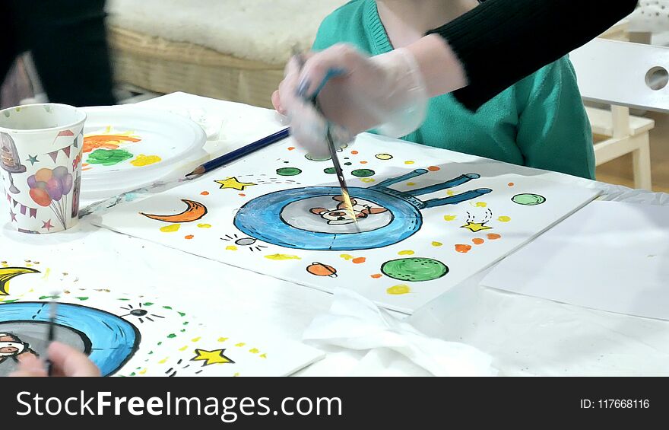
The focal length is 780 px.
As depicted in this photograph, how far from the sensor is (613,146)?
220 centimetres

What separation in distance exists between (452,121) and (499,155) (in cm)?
8

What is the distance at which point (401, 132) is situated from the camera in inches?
33.5

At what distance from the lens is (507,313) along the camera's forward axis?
62 cm

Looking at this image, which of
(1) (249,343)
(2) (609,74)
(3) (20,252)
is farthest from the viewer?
(2) (609,74)

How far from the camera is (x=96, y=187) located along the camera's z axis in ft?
2.86

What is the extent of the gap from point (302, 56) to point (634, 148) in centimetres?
173

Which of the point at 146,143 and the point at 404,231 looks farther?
the point at 146,143

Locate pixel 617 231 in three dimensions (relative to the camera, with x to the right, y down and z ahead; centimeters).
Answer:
(27, 2, 74)

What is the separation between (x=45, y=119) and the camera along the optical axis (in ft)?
2.59

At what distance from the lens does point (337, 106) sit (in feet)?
2.75

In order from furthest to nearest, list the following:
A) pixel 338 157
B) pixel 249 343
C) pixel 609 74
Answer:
pixel 609 74 → pixel 338 157 → pixel 249 343

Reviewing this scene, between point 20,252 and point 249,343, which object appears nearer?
point 249,343

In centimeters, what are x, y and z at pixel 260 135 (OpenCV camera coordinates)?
(-10, -11, 106)

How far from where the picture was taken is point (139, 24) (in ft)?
8.96

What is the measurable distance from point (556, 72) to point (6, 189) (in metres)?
0.73

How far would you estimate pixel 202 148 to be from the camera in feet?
3.26

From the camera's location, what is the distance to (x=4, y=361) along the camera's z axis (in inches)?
21.5

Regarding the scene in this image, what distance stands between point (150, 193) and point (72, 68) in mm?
1579

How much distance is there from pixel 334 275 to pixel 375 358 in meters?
0.14

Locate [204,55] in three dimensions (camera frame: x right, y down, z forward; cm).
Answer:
(-43, -53, 260)

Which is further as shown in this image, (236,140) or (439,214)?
(236,140)
